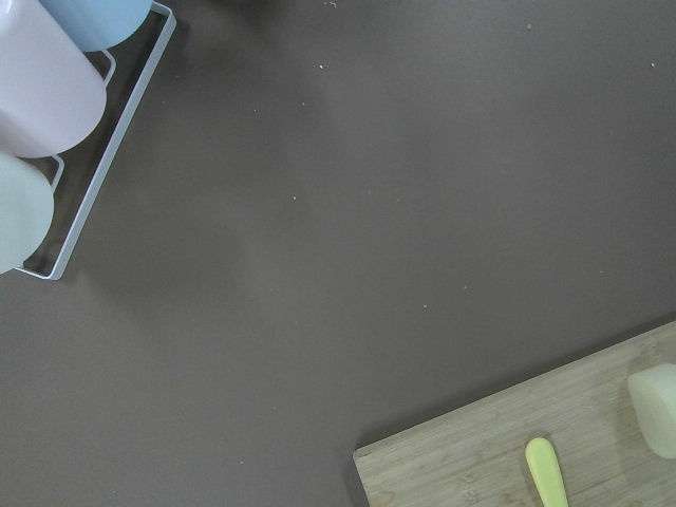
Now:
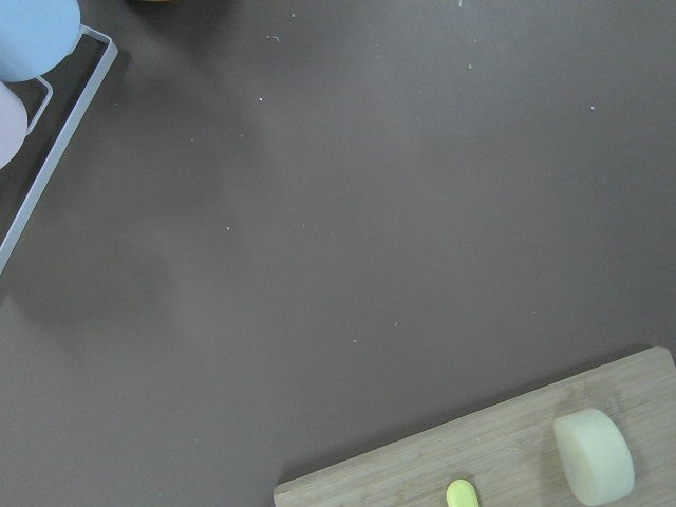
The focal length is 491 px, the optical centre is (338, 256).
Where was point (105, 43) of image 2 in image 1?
[164, 15]
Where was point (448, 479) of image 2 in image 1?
[525, 437]
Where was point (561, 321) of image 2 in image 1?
[629, 280]
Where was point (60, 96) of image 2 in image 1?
[121, 71]
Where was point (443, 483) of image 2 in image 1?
[520, 442]
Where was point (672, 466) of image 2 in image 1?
out of view
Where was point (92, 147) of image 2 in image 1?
[156, 120]
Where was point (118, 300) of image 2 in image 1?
[191, 272]
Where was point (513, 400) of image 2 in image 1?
[587, 359]
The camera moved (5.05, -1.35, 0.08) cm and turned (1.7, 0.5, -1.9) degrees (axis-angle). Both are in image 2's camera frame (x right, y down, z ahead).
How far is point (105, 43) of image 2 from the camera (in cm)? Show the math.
In image 1: (164, 15)
Lens distortion: small
Without the rotation = (164, 15) rotated by (-1.7, -0.5, 1.9) degrees = (169, 27)
Disparity in x = 169 - 105 = 64 px
Pixels from centre = 169 - 338 = -169 px
Depth = (focal length * move right - pixels from centre * move ahead) / disparity = (491 * 5.05 - (-169) * 0.08) / 64 = (2479.55 - (-13.52)) / 64 = 2493.07 / 64 = 39.0 cm
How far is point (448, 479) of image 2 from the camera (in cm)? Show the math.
In image 1: (525, 437)
Lens distortion: small
Without the rotation = (525, 437) rotated by (-1.7, -0.5, 1.9) degrees = (516, 459)
Disparity in x = 516 - 448 = 68 px
Pixels from centre = 516 - 338 = 178 px
Depth = (focal length * move right - pixels from centre * move ahead) / disparity = (491 * 5.05 - 178 * 0.08) / 68 = (2479.55 - 14.24) / 68 = 2465.31 / 68 = 36.3 cm
